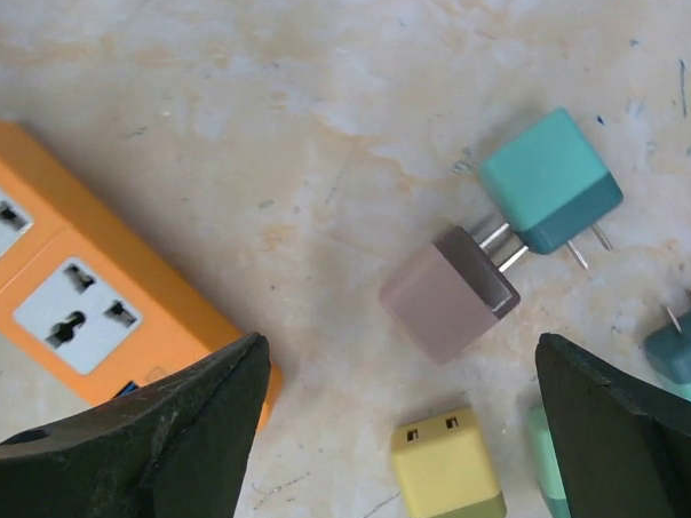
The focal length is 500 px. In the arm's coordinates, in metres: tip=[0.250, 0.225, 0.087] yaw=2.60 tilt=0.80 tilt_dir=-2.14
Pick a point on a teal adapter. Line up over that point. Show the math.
Teal adapter: at (548, 181)
Spot straight below the gripper: (404, 316)
Gap right in the image ~ 0.055 m
Gap up in the image ~ 0.053 m
Image right, in the arm's axes = (cos(yaw), sin(yaw)) = (cos(2.60), sin(2.60)) = (-0.857, 0.516)
Image up, in the arm's axes = (-sin(yaw), cos(yaw)) = (-0.516, -0.857)
Move = gap right * image right + gap up * image up = 0.055 * (-0.857, 0.516) + 0.053 * (-0.516, -0.857) = (-0.074, -0.017) m
Target = tip + move = (0.250, 0.225) + (-0.074, -0.017) = (0.176, 0.208) m
Length of the move = sqrt((-0.074)**2 + (-0.017)**2) = 0.076 m
Lined up before the move (within 0.02 m)? 0.076 >= 0.02, so no
